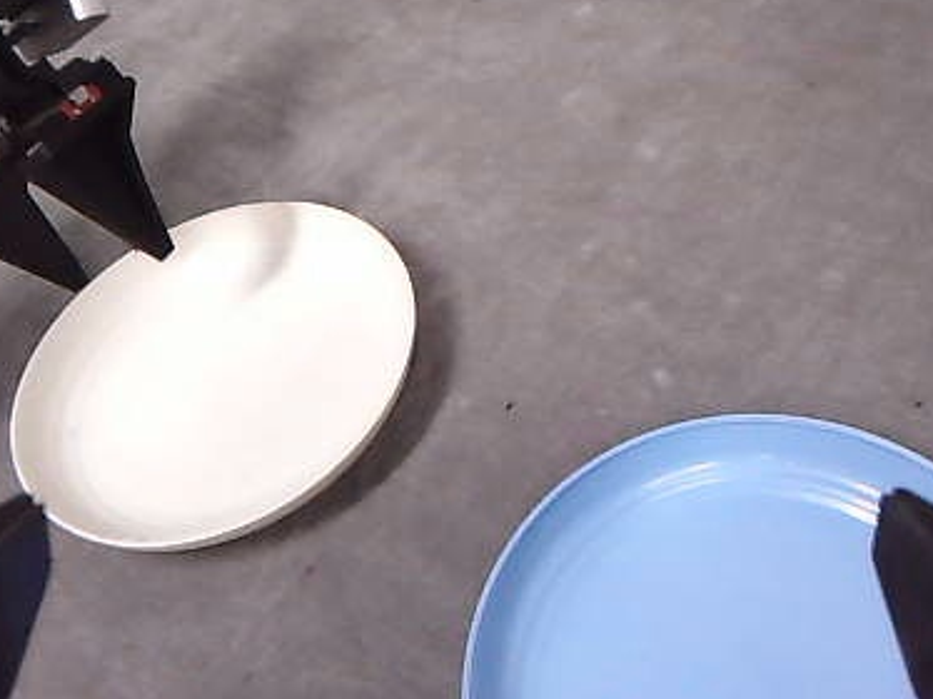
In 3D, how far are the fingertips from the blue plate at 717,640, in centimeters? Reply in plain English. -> The gap is 30.9 cm.
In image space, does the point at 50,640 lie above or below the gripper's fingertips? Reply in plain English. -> The point at 50,640 appears below the gripper's fingertips in the photo.
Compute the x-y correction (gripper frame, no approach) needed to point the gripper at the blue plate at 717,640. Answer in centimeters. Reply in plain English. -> Shift 9.0 cm right and 19.9 cm down.
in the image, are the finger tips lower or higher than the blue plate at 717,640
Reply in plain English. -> The finger tips are higher in the image.
